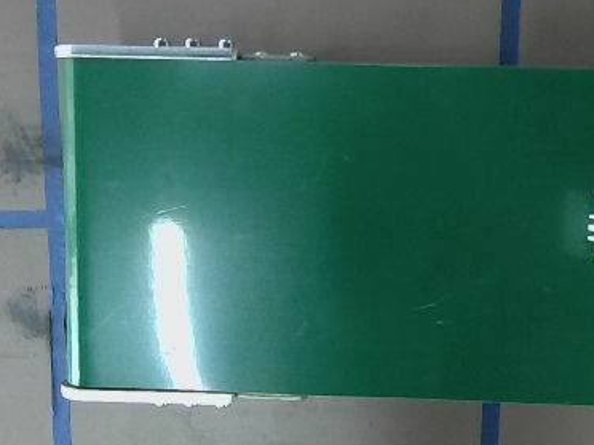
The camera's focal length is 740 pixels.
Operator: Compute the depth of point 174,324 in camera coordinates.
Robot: The depth of point 174,324 is 33.5 centimetres.
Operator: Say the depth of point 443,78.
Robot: The distance from the camera to point 443,78 is 32.0 centimetres.
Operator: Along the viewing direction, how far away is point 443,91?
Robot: Measured from the camera, point 443,91 is 32.1 centimetres away.
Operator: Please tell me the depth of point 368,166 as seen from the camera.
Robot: Point 368,166 sits 32.5 centimetres from the camera.
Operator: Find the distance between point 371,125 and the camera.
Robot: The estimated depth of point 371,125 from the camera is 32.4 centimetres.
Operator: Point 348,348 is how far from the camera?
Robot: The z-distance from the camera to point 348,348 is 33.1 centimetres.
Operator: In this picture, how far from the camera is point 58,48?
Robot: Point 58,48 lies at roughly 32.9 centimetres from the camera.
